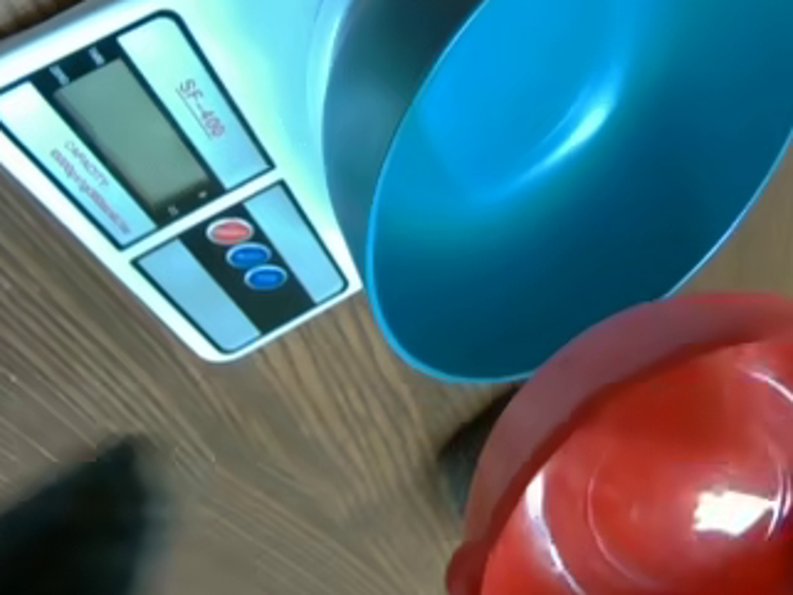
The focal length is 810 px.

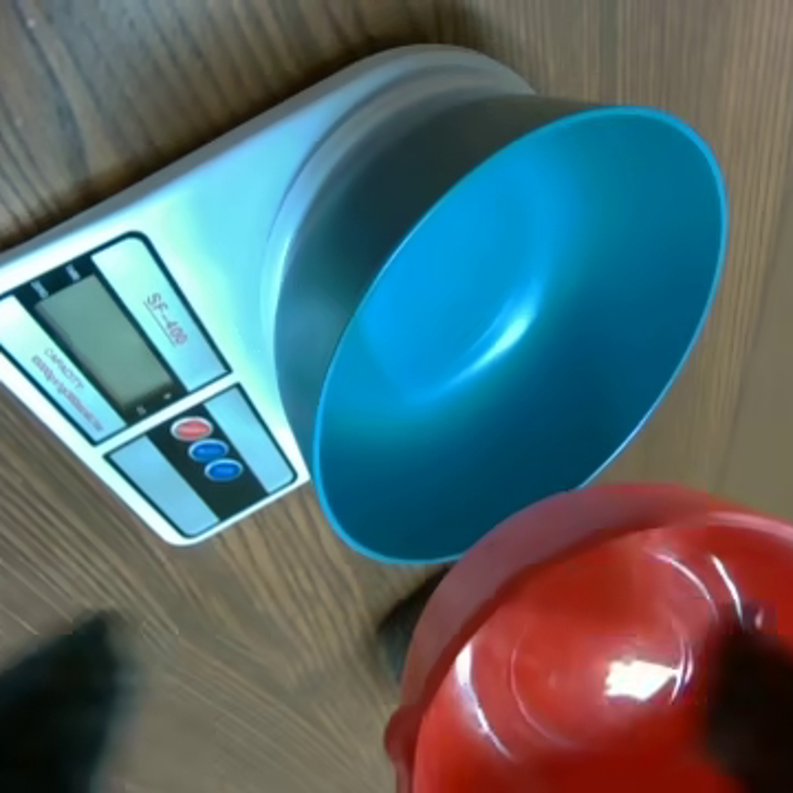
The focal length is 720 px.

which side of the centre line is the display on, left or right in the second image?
left
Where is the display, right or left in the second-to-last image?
left
